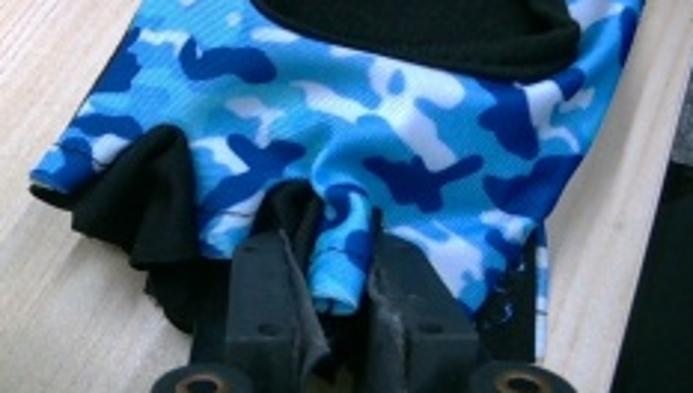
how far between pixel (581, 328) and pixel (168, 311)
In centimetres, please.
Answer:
Roughly 7.3 centimeters.
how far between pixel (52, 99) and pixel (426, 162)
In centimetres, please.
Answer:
Roughly 9.2 centimeters.
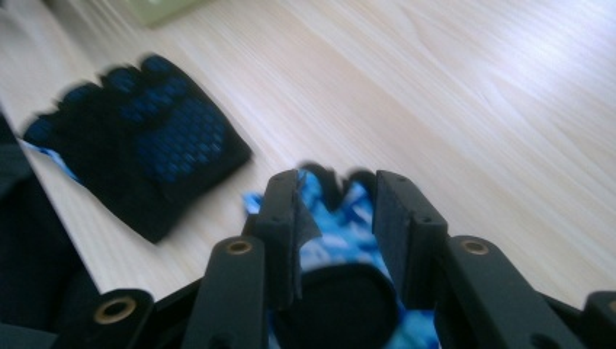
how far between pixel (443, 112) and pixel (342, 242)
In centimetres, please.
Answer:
Roughly 10.8 centimeters.
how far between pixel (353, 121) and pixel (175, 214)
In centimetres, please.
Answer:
Roughly 11.2 centimeters.
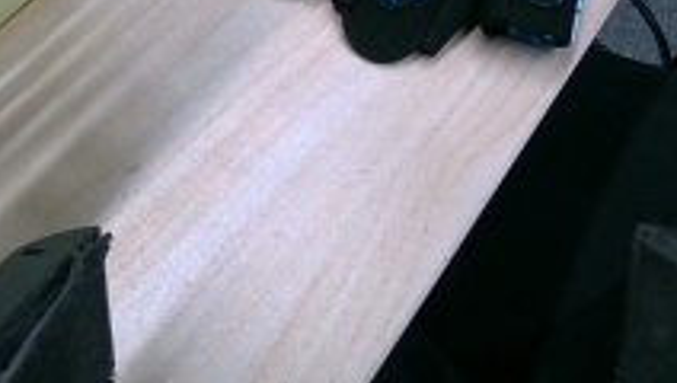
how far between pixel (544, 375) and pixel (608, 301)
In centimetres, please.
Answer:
Roughly 3.7 centimeters.
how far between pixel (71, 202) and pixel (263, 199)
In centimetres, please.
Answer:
Roughly 3.5 centimeters.
